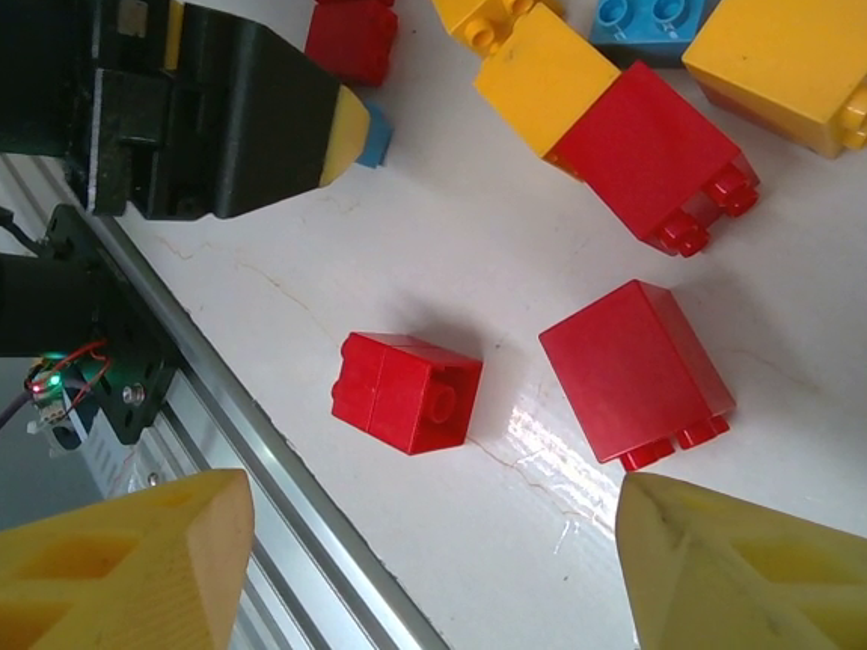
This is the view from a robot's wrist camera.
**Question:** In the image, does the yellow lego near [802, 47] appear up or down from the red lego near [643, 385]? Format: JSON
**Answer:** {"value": "up"}

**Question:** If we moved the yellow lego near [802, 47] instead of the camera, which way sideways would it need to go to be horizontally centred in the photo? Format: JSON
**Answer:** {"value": "left"}

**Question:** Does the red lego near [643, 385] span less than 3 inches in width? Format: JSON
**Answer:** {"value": true}

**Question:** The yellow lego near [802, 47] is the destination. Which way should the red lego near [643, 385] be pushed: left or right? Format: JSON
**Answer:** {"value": "right"}

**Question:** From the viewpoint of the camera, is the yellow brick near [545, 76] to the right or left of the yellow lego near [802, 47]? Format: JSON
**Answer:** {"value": "left"}

